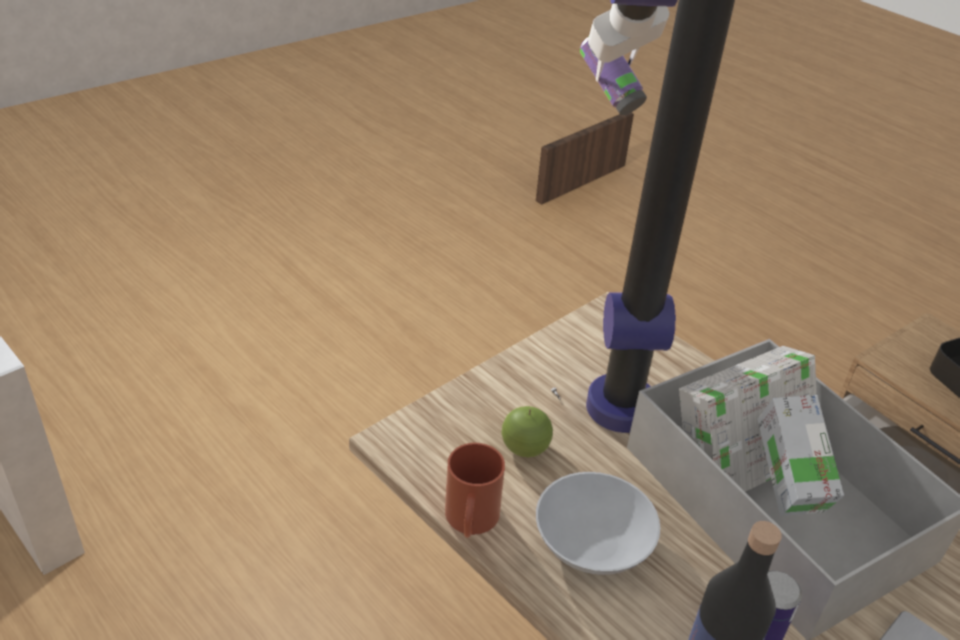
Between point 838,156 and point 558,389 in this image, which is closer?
point 558,389

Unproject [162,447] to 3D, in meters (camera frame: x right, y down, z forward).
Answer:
(-0.854, 0.343, 2.571)

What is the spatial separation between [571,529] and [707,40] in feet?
2.20

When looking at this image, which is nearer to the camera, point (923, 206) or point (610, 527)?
point (610, 527)

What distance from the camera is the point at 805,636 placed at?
48.24 inches

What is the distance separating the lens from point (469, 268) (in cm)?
328.3

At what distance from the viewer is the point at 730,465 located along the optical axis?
1352 millimetres

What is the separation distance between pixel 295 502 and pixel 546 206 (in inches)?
64.60

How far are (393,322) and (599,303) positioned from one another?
4.524 feet

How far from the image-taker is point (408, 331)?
300.5 cm

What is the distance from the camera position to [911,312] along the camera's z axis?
10.609 feet

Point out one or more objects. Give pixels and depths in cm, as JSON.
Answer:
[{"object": "bottle", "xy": [741, 592], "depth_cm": 100.9}, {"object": "mug", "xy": [474, 500], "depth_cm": 126.2}]

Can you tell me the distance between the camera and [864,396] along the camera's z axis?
232.8 cm

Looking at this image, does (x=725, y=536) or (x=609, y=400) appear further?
(x=609, y=400)

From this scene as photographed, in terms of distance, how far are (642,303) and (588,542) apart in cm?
34.2

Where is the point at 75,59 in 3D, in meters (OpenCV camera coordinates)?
(-1.710, -1.101, 4.042)

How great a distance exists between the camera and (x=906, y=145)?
13.691 ft

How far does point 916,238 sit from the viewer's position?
359.5 cm
